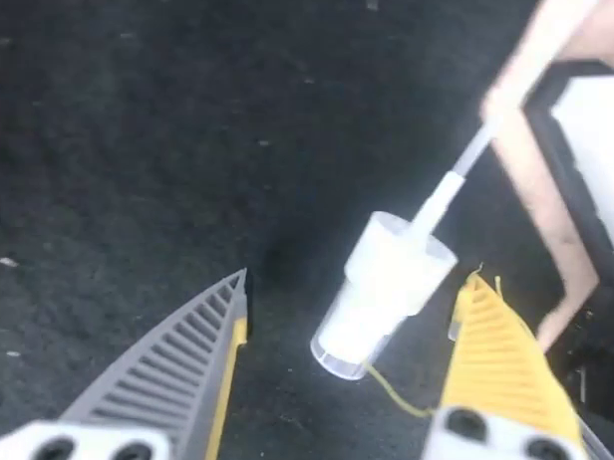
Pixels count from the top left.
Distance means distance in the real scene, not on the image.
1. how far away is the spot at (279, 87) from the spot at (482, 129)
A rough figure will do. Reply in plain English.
Estimated: 6cm.
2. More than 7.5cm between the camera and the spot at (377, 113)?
Yes
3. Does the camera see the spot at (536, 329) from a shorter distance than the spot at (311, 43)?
No
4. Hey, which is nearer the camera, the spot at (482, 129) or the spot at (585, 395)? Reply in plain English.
Closer: the spot at (482, 129)
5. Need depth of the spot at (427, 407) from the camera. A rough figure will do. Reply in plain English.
The spot at (427, 407) sits about 15cm away.
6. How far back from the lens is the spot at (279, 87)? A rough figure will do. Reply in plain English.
It's about 12cm away.
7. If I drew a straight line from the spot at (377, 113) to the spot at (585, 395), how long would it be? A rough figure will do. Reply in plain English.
Around 11cm.
